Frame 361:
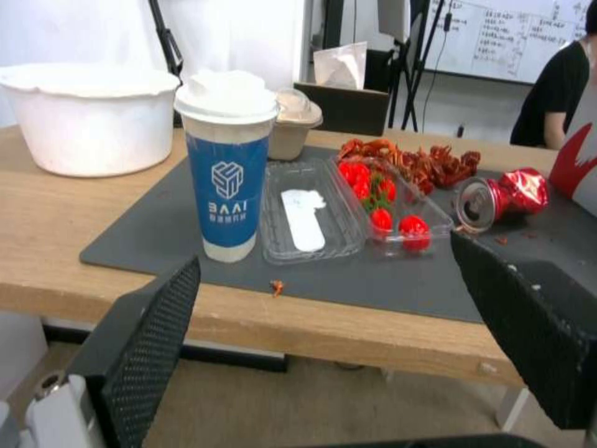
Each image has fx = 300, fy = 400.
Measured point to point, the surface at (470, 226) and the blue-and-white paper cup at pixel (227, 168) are 33 cm apart.
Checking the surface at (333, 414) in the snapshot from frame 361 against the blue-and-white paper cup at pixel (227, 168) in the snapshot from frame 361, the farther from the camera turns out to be the surface at (333, 414) in the snapshot from frame 361.
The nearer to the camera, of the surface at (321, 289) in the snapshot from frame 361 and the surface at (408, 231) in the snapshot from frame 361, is the surface at (321, 289) in the snapshot from frame 361.
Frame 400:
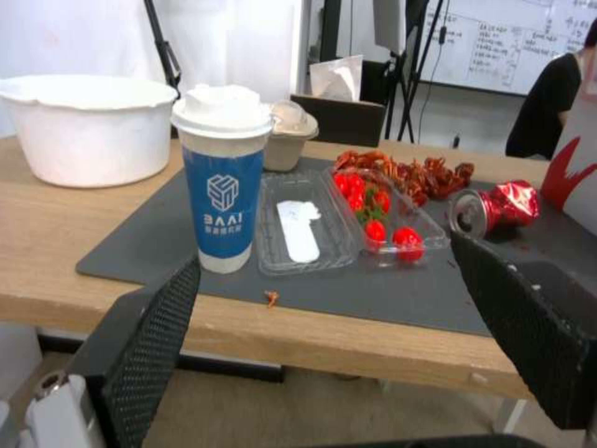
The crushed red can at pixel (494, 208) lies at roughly 38 cm from the camera.
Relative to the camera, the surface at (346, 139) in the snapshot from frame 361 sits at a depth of 71 cm.
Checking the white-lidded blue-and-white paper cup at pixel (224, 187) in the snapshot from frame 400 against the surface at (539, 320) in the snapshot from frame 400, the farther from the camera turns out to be the white-lidded blue-and-white paper cup at pixel (224, 187) in the snapshot from frame 400.
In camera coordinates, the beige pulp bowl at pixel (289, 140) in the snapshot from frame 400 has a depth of 50 cm.
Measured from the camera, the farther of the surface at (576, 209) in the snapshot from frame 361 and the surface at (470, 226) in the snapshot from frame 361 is the surface at (576, 209) in the snapshot from frame 361.
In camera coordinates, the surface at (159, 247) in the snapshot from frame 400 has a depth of 33 cm.
